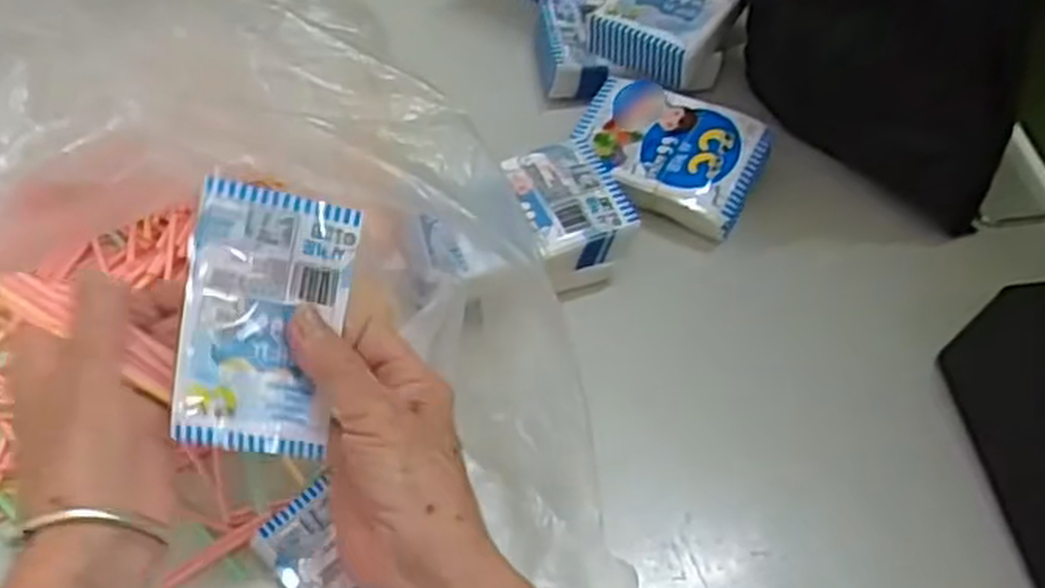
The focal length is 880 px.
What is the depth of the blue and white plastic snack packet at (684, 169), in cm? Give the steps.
Endpoints: (585, 110), (751, 187)
Actual size ~ 10.8 cm
Size in pixels = sqrt((751 - 585)**2 + (187 - 110)**2) = 183 px
Distance = focal length * actual size / size in pixels = 880 * 10.8 / 183 = 51.9 cm
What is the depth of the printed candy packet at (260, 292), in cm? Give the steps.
Endpoints: (283, 190), (239, 451)
Actual size ~ 10.7 cm
Size in pixels = sqrt((283 - 239)**2 + (451 - 190)**2) = 265 px
Distance = focal length * actual size / size in pixels = 880 * 10.7 / 265 = 35.5 cm
